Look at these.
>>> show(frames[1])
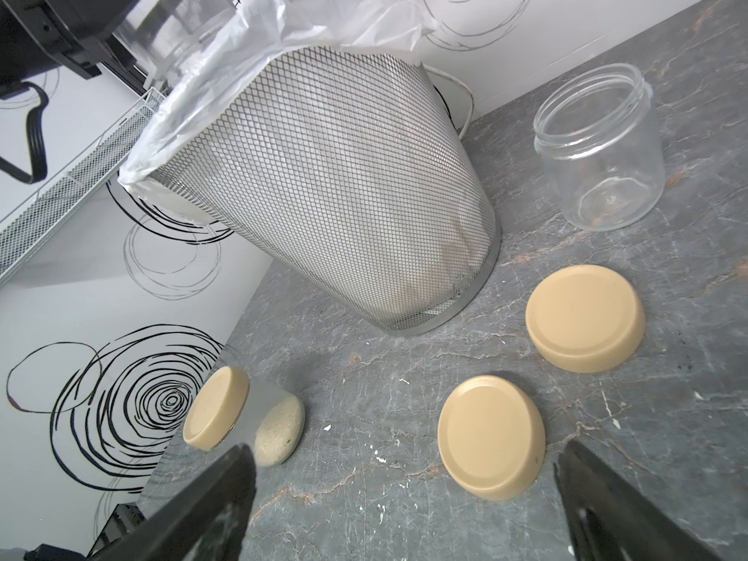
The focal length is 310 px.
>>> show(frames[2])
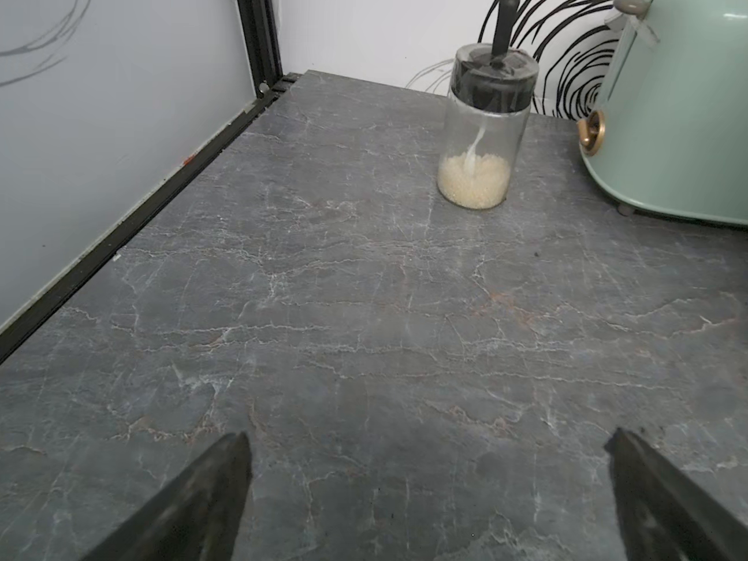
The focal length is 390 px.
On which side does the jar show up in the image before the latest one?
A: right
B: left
A
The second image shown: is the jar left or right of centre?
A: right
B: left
A
